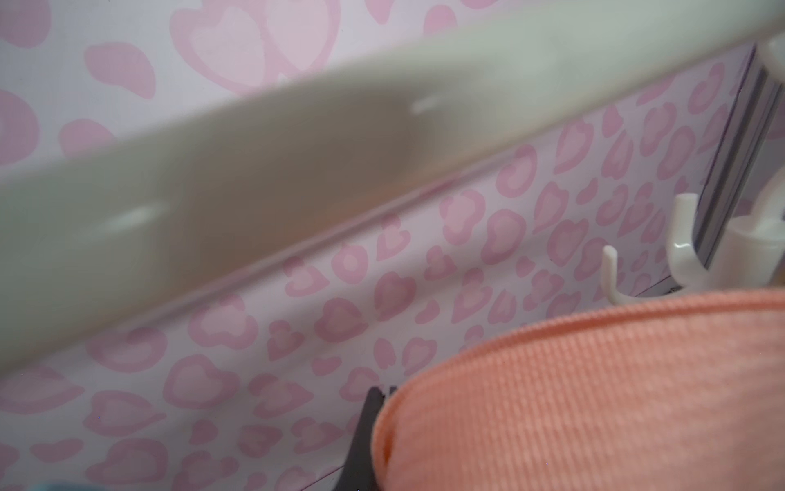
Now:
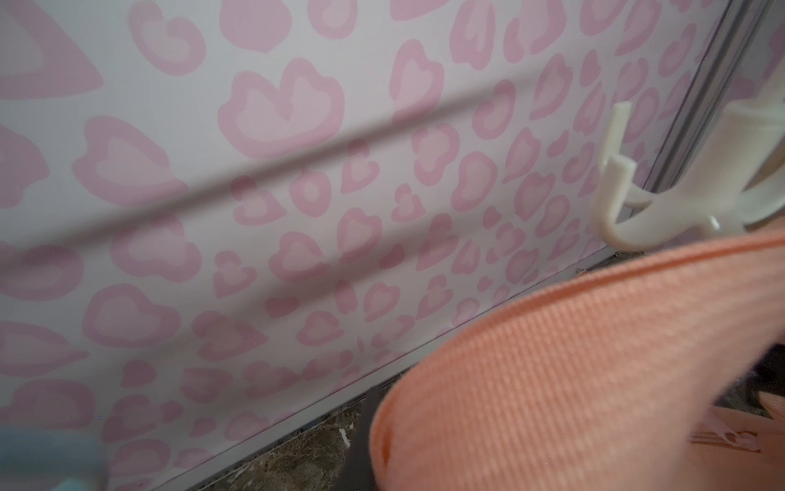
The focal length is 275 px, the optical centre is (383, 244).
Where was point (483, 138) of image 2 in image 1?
[508, 196]
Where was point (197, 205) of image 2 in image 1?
[256, 284]
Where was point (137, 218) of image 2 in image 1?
[209, 299]
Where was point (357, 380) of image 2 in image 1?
hidden
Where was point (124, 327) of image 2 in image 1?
[195, 390]
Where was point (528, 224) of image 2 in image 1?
[565, 268]
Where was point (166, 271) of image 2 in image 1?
[229, 340]
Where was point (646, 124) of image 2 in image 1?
[684, 159]
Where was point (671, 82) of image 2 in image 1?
[705, 117]
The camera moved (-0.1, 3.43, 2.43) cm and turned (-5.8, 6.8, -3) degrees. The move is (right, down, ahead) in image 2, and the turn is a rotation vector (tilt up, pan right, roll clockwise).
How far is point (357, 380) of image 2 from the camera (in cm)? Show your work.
Match in image 1: hidden, so can't triangulate
Depth ~ 44.4 cm
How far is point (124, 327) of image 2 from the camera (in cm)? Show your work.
Match in image 1: (195, 390)
Lens distortion: small, but non-square pixels can throw off triangulation
Depth ~ 26.0 cm
